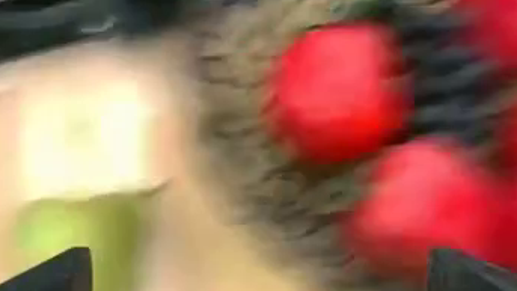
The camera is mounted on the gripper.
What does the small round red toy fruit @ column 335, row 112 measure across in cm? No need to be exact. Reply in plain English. Around 8 centimeters, I'd say.
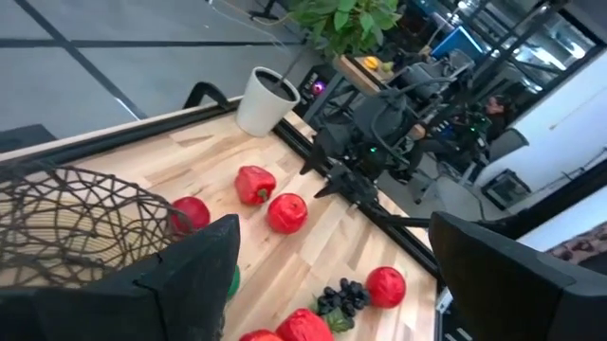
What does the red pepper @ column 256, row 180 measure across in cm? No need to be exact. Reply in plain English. Around 8 centimeters, I'd say.
